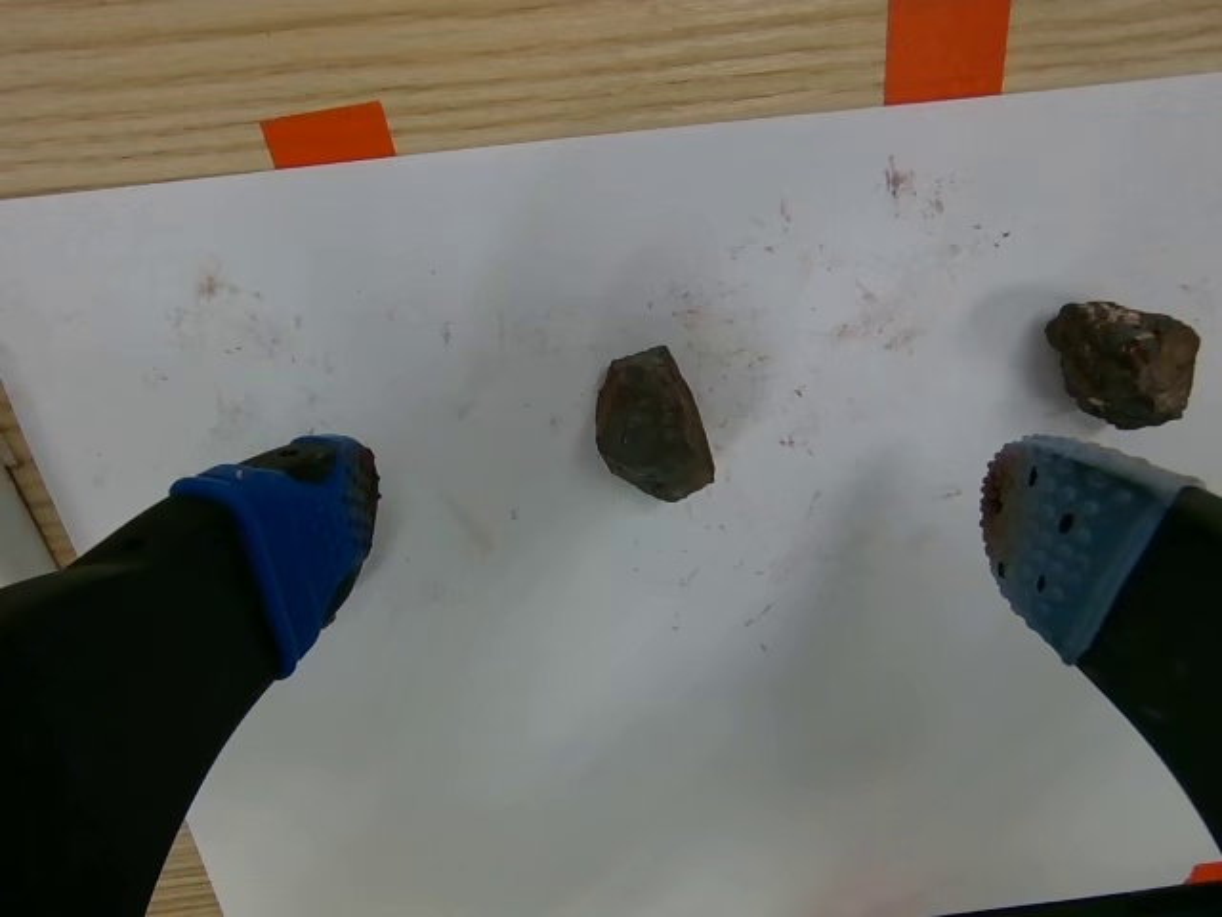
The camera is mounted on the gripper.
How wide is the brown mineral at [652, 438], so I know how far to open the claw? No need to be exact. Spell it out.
Two centimetres
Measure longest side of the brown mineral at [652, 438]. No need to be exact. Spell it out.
Three centimetres
